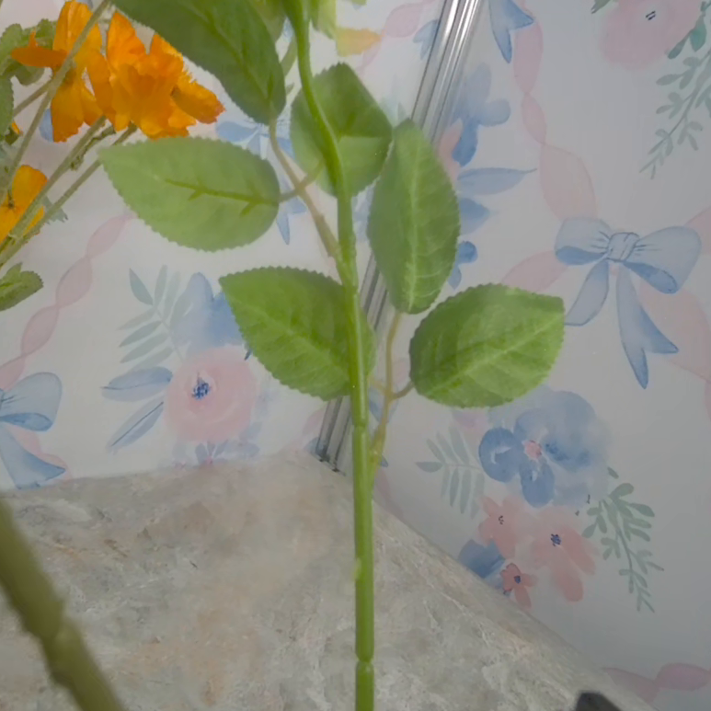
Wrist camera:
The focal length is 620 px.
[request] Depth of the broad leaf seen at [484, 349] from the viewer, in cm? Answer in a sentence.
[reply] The broad leaf seen at [484, 349] appears at a camera distance of 17.1 cm.
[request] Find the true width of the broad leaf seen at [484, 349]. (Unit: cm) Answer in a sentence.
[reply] The physical width of the broad leaf seen at [484, 349] comes out to 4.1 cm.
